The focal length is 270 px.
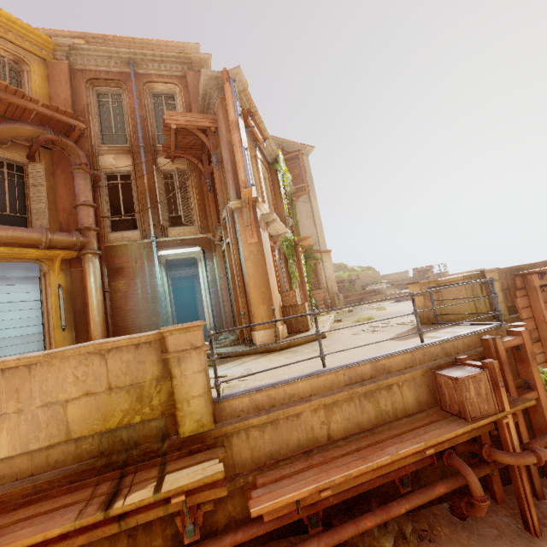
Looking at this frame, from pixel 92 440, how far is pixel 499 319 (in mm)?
7540

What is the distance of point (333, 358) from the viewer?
212 inches

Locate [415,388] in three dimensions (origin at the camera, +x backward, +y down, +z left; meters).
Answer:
(-4.73, 1.99, -2.46)

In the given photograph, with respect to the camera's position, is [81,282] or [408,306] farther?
[408,306]

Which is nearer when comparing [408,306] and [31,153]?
[31,153]

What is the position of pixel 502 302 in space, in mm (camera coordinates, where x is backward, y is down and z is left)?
(-8062, 869, -6765)

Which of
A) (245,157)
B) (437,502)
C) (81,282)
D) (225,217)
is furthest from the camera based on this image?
(81,282)

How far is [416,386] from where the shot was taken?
15.5 ft

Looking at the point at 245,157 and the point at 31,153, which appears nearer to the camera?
the point at 245,157

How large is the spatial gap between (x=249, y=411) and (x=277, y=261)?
319 inches

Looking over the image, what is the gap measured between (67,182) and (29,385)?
32.4 ft

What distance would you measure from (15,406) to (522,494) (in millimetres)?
7211

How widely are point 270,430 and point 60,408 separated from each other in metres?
2.77

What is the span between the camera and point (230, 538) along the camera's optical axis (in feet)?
11.5

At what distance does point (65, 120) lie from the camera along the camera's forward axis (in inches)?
374

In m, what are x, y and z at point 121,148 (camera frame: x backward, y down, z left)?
(-11.69, -5.35, 6.48)

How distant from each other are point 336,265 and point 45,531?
98.9ft

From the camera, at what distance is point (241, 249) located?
866 centimetres

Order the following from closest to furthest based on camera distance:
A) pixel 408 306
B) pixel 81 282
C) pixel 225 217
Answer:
pixel 225 217, pixel 81 282, pixel 408 306

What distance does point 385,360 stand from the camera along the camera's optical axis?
4770mm

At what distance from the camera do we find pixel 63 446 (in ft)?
11.2

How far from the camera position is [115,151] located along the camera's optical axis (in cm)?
1159

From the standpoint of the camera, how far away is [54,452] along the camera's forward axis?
3.38 m
